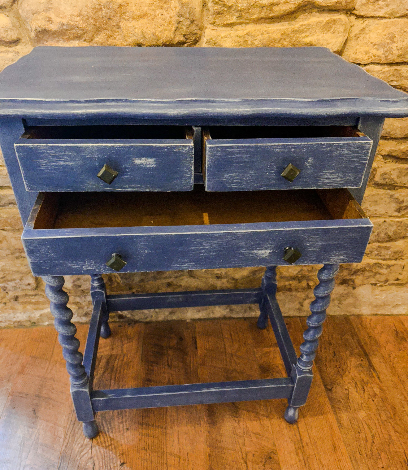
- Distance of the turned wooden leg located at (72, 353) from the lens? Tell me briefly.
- About 109.2cm.
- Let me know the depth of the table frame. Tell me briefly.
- Maybe 115.7cm.
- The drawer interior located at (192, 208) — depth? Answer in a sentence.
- I'd say 109.1cm.
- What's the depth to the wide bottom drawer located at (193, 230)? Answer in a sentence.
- That's 94.7cm.
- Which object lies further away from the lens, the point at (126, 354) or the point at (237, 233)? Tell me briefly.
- The point at (126, 354), by depth.
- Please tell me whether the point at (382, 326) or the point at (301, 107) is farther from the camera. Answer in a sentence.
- It's the point at (382, 326).
